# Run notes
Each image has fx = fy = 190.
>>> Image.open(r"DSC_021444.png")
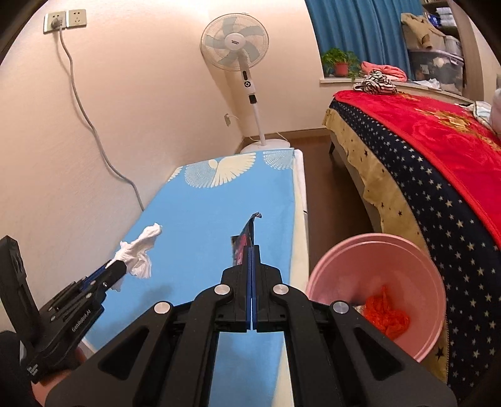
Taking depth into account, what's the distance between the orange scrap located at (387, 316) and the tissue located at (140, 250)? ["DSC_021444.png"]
Roughly 47cm.
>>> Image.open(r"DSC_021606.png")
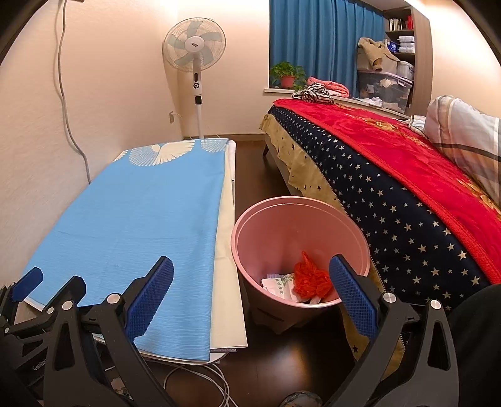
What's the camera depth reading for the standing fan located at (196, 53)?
It's roughly 99cm from the lens.
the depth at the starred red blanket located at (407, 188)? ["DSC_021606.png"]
22cm from the camera.
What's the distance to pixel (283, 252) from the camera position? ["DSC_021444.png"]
31cm.
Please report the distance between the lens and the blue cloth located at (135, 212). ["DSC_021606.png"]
Estimated at 36cm.
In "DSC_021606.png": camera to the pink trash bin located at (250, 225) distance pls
It's roughly 38cm from the lens.
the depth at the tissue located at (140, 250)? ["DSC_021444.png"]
Roughly 19cm.
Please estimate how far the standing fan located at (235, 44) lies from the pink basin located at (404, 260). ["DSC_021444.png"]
132cm
